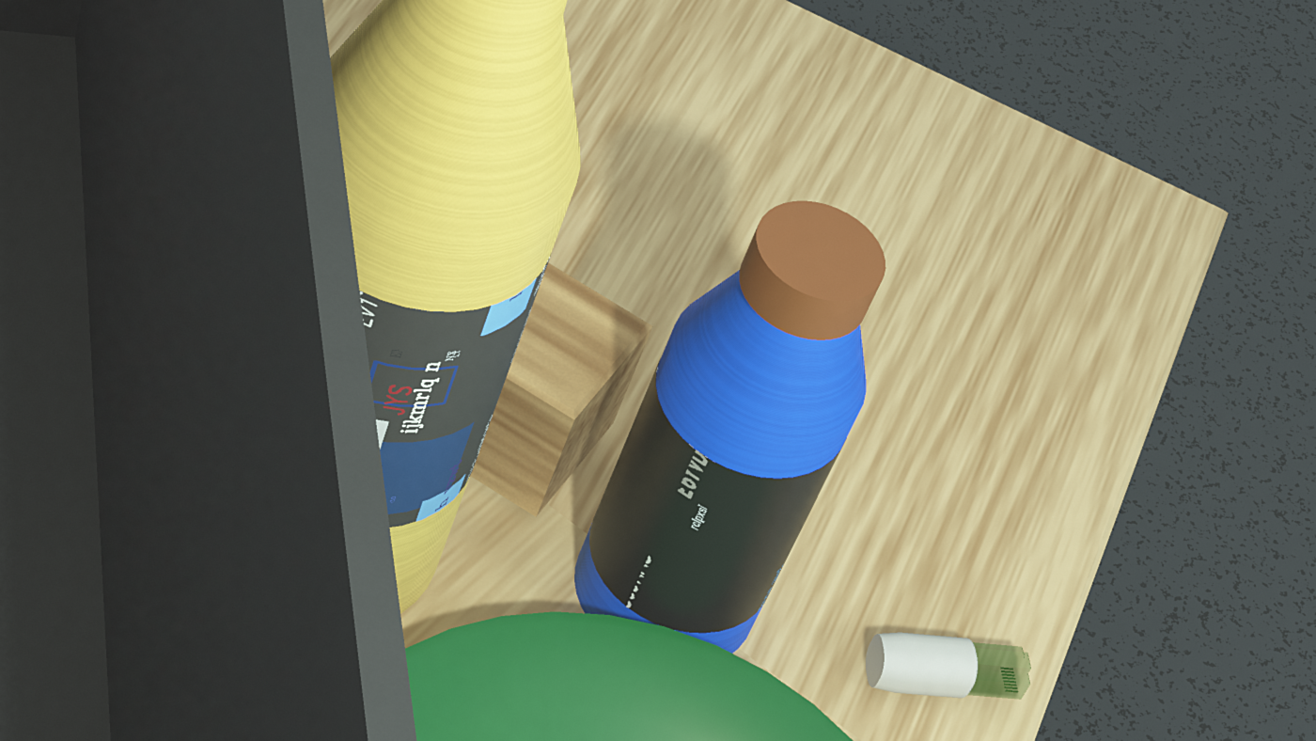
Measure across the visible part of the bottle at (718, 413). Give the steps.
True span ≈ 4.6 cm
Edges: (650, 384), (833, 463)
Span in pixels = √((833 - 650)² + (463 - 384)²) = 199 px
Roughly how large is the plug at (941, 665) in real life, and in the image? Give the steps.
True span ≈ 4.1 cm
Edges: (865, 659), (1028, 673)
Span in pixels = √((1028 - 865)² + (673 - 659)²) = 164 px
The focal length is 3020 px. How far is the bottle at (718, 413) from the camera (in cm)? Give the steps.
Distance = focal length × true span / span in pixels = 3020 × 4.6 / 199 = 69.8 cm
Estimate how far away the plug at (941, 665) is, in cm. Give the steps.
Distance = focal length × true span / span in pixels = 3020 × 4.1 / 164 = 75.5 cm
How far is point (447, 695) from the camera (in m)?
0.698
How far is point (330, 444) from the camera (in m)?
0.469
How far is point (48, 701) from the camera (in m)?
0.681
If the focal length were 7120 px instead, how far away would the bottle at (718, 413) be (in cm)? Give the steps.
Distance = focal length × true span / span in pixels = 7120 × 4.6 / 199 = 164.6 cm
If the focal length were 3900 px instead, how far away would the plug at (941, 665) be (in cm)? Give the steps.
Distance = focal length × true span / span in pixels = 3900 × 4.1 / 164 = 97.5 cm
